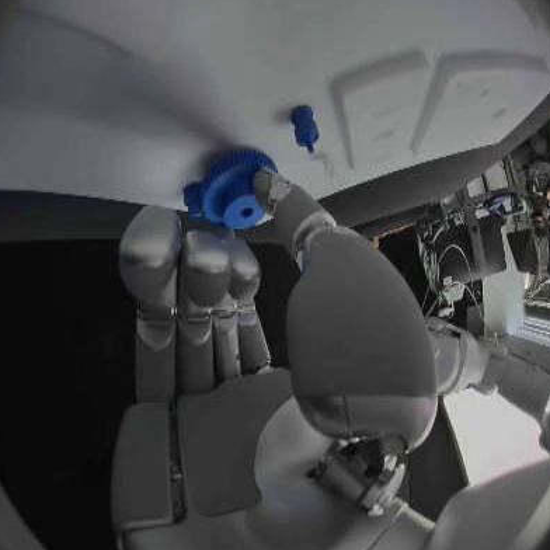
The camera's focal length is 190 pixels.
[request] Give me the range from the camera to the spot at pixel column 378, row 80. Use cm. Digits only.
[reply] 6.5
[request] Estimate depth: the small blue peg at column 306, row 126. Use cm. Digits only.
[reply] 8.8
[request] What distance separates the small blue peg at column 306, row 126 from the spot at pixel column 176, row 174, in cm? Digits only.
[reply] 9.2
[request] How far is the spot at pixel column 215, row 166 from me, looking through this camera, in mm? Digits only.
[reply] 116
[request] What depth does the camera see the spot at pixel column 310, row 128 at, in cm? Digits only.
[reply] 8.8
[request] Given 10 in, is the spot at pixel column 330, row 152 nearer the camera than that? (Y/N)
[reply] Y
